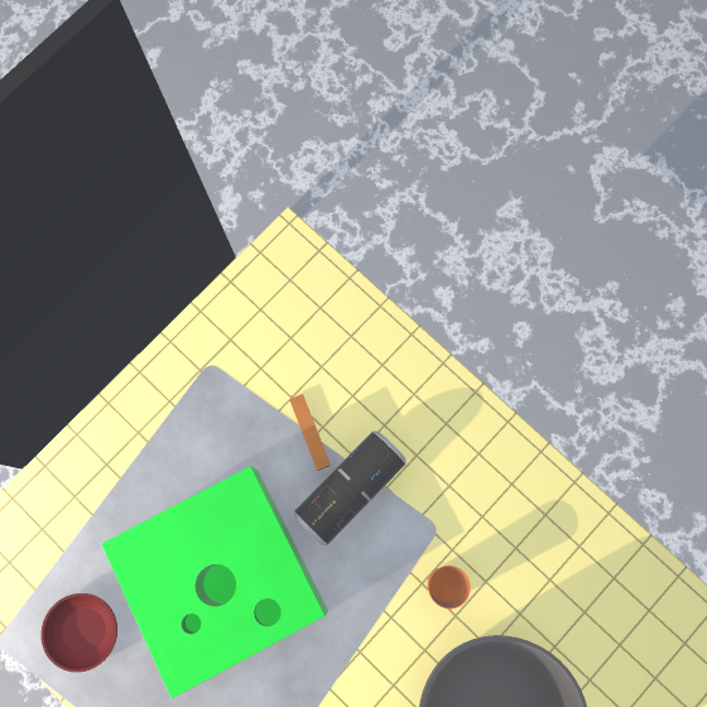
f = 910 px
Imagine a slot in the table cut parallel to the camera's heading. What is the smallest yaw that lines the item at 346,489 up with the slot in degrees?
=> 48 deg
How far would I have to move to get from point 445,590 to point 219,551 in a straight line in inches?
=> 10 inches
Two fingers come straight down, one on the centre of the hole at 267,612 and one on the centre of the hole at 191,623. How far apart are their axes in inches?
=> 3 inches
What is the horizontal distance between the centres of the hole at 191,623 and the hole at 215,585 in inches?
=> 2 inches
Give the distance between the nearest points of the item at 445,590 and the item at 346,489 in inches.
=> 4 inches
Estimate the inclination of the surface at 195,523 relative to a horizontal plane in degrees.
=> 0 deg
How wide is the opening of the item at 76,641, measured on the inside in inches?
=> 3 inches
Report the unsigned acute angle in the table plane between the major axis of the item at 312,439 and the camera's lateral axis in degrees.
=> 68 deg
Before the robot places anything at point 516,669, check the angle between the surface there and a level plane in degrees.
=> 0 deg
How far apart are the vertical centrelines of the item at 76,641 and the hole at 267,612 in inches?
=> 8 inches
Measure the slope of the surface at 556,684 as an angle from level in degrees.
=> 76 deg
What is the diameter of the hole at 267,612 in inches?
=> 1 inch
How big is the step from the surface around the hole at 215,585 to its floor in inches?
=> 2 inches
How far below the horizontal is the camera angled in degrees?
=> 78 deg
